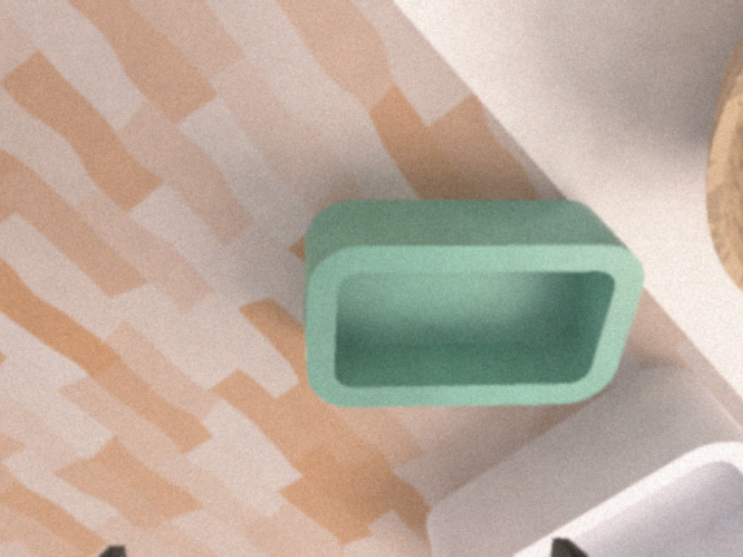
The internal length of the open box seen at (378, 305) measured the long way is 6.4 centimetres.
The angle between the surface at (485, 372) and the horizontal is 90 deg.
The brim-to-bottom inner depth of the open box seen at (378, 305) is 1.7 centimetres.
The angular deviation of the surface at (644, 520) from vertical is 90 deg.
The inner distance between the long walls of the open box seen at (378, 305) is 3.3 centimetres.
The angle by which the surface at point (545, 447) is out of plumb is 0 deg.
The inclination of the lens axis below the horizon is 58 deg.
